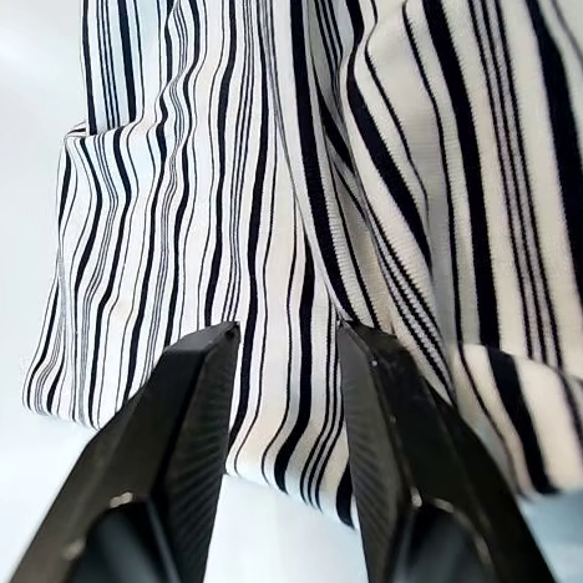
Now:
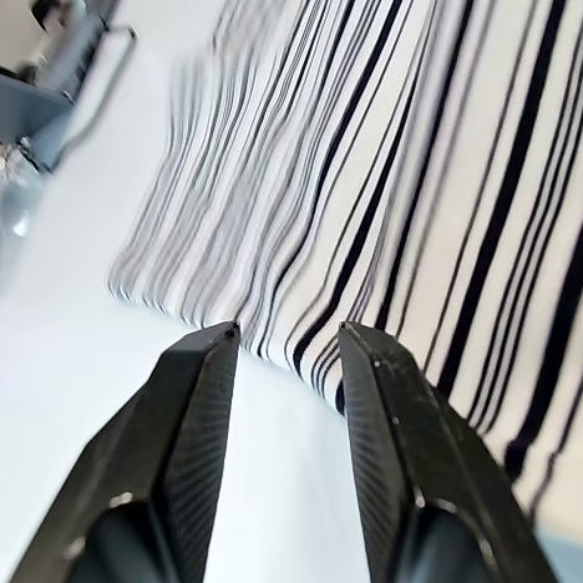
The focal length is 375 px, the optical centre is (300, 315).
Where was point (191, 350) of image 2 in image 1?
on the gripper
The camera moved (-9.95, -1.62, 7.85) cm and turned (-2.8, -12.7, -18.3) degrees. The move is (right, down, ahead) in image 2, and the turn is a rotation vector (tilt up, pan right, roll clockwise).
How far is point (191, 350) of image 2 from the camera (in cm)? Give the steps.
Same point in image 1: it moves with the camera, so can't triangulate
Depth ≈ 7.5 cm
